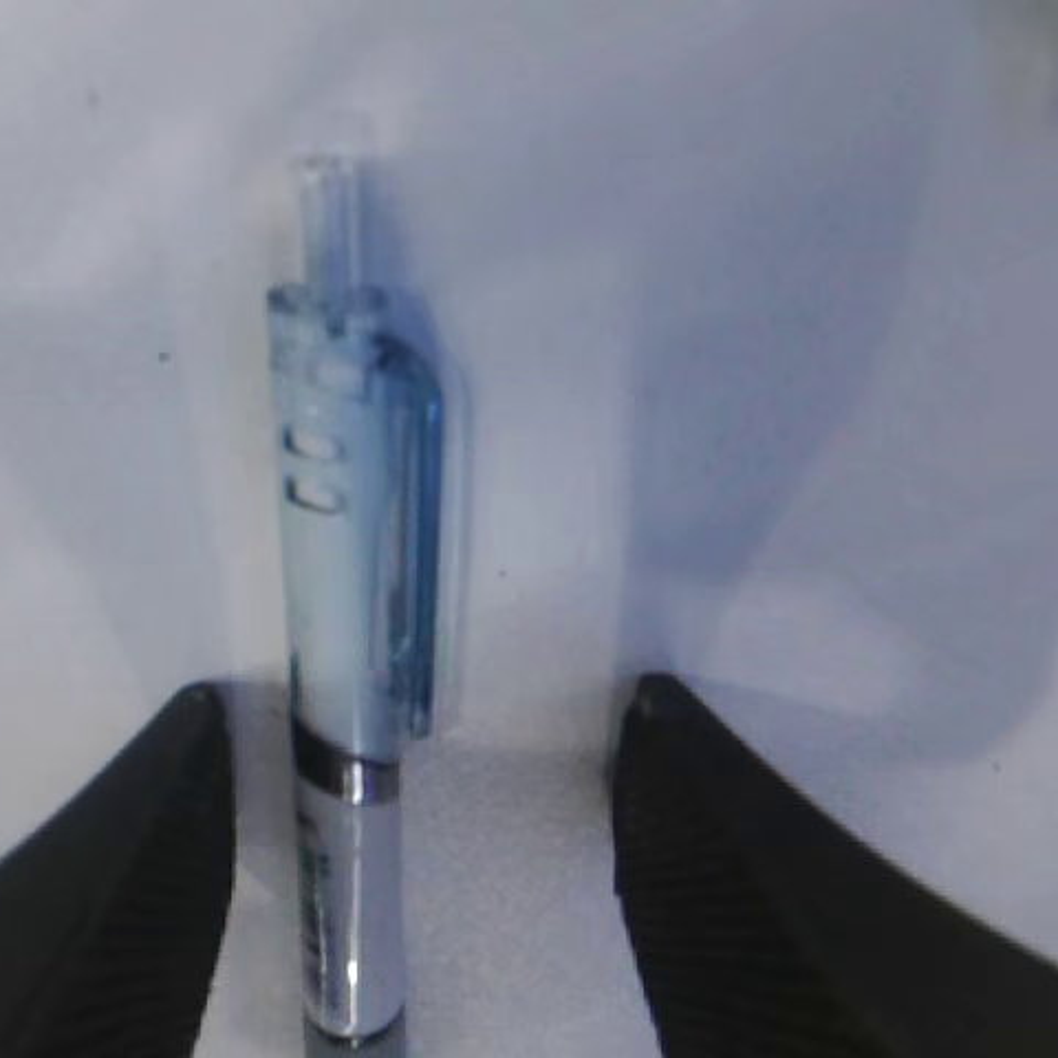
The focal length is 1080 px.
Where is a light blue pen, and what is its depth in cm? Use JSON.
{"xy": [358, 395], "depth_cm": 9.6}
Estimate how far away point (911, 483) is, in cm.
10.7
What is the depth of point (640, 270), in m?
0.099
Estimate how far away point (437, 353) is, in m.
0.103
